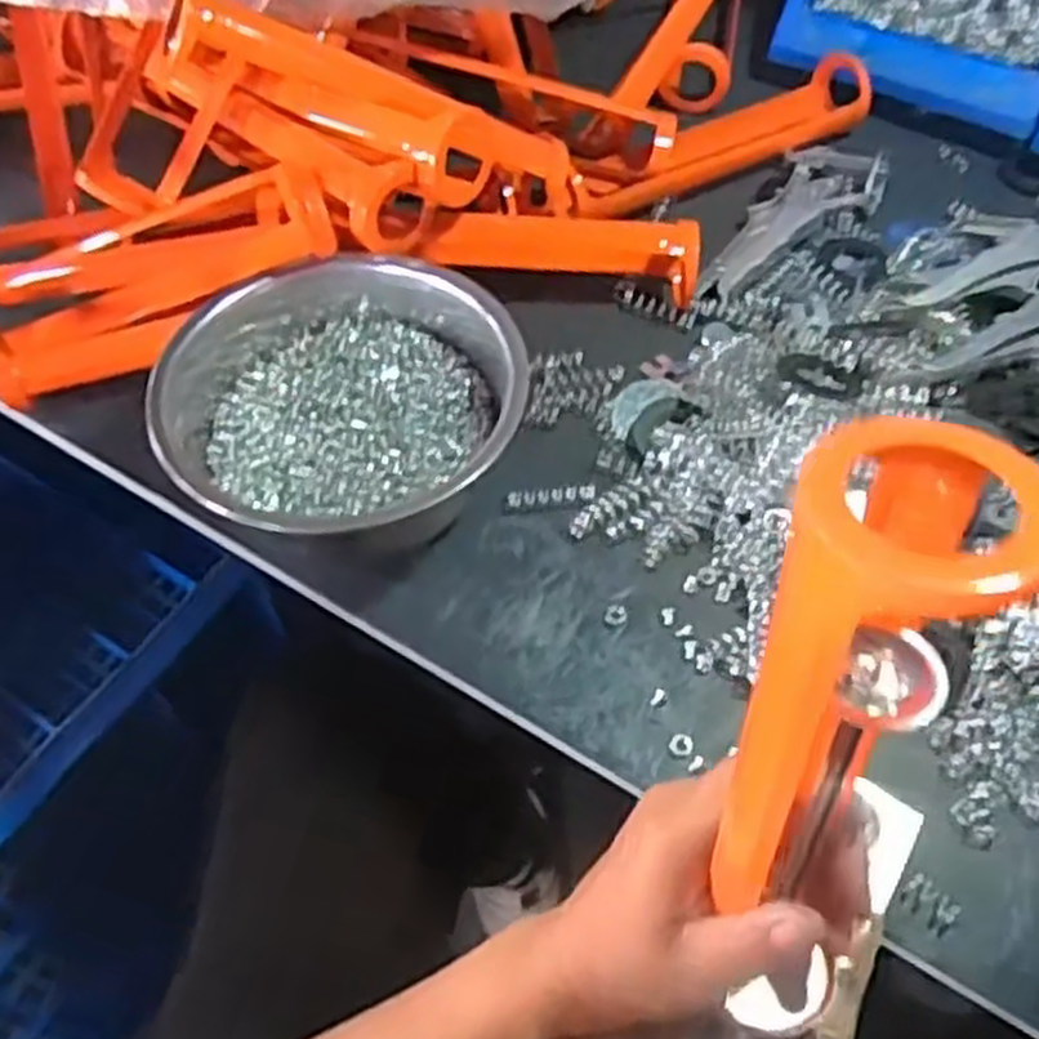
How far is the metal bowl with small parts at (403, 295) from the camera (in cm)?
53.1
